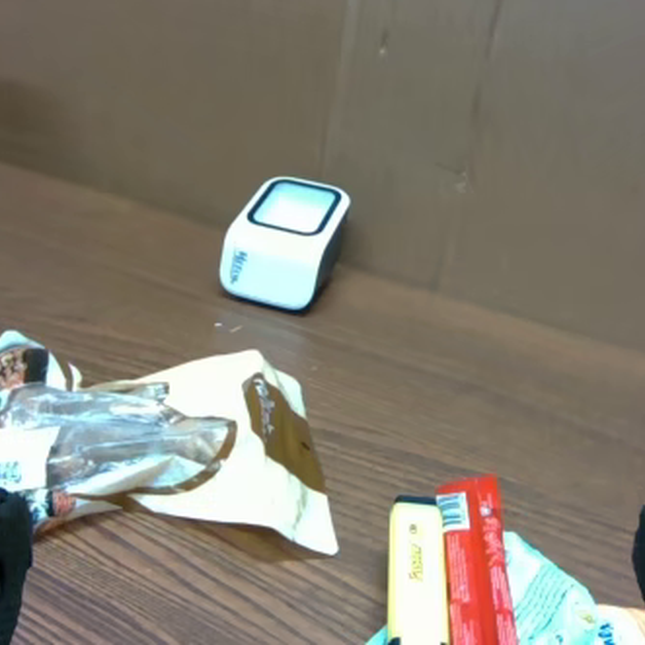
To be in line with the red packet at x=468, y=497, the fingertips should slide 6.8 centimeters right.
The red packet at x=468, y=497 lies at roughly 32.8 centimeters from the camera.
